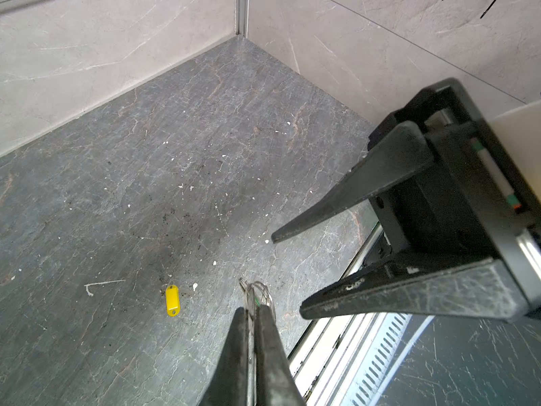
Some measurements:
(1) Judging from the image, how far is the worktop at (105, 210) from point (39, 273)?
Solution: 14.4 cm
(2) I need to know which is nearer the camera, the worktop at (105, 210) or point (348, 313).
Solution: Point (348, 313)
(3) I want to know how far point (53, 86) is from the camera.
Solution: 48.4 cm
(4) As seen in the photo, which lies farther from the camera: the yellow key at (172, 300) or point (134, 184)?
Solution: Point (134, 184)
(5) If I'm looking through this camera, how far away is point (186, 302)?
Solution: 40.7 cm
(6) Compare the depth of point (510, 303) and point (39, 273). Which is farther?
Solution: Point (39, 273)
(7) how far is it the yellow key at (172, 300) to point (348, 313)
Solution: 37.9 cm
